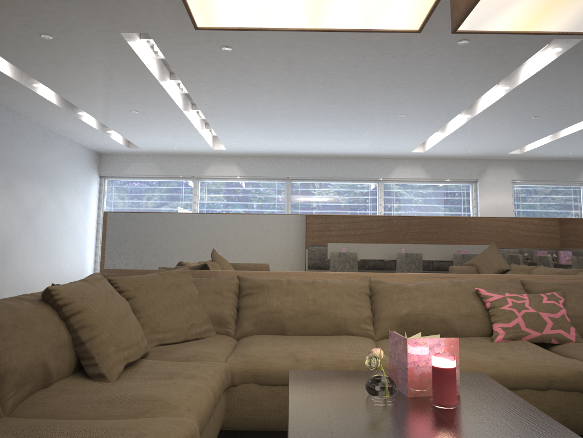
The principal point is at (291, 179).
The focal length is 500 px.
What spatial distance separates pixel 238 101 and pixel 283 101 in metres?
0.52

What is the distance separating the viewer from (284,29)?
2.52 m

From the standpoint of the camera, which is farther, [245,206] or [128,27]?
[245,206]

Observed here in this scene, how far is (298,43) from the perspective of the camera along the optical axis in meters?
4.20

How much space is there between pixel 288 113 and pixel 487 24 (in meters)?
4.09

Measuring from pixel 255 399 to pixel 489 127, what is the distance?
19.8 ft

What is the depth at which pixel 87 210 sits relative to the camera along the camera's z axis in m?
8.92

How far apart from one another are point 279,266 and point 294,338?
54 cm

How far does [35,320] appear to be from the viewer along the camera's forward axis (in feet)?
4.96

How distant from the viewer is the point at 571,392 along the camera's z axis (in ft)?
6.32

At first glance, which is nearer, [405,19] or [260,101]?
[405,19]

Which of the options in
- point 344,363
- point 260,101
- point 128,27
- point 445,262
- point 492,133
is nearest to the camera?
point 344,363

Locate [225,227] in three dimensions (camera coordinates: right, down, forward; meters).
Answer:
(-0.37, 0.27, 2.86)

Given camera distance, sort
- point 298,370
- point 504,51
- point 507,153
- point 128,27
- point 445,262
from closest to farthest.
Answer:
point 298,370 < point 445,262 < point 128,27 < point 504,51 < point 507,153

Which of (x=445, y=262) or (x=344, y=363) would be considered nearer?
(x=344, y=363)

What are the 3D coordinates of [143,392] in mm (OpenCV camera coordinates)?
(-426, 610, 1447)

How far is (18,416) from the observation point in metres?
1.31

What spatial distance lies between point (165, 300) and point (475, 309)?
1.48 m

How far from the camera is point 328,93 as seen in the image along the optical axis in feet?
18.2

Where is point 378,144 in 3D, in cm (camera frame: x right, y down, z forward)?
(143, -57, 826)

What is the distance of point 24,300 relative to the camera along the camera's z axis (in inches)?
62.5

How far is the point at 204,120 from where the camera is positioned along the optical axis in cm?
785

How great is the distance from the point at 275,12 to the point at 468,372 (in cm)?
171
